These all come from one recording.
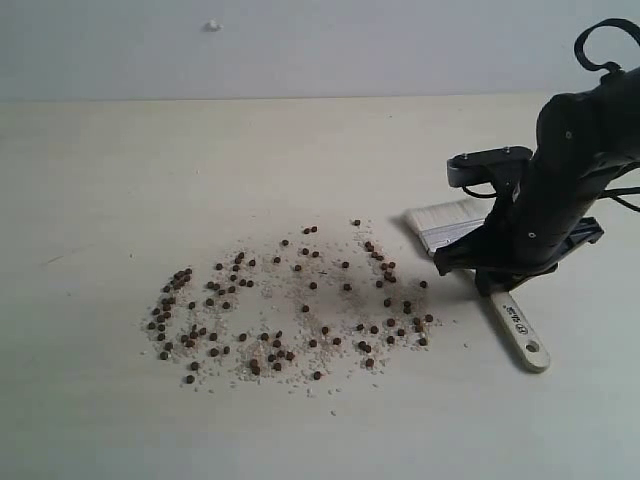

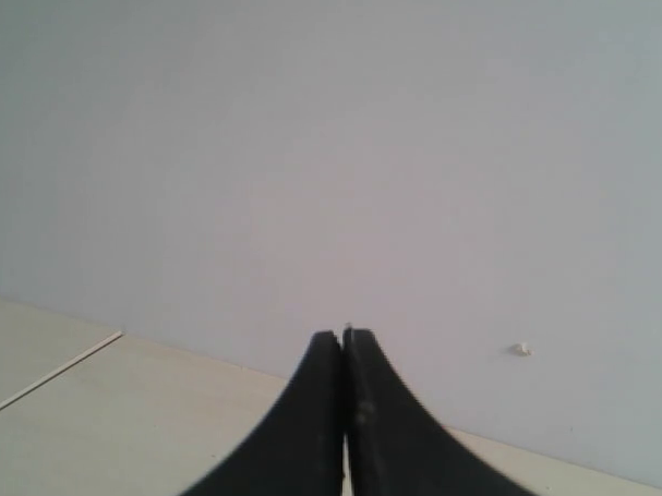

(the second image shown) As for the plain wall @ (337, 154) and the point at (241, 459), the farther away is the plain wall @ (337, 154).
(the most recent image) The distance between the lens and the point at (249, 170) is 665mm.
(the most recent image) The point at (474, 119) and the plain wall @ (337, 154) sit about 160mm from each other.
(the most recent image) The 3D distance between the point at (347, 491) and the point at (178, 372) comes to 658mm.
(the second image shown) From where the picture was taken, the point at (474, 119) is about 580mm away.
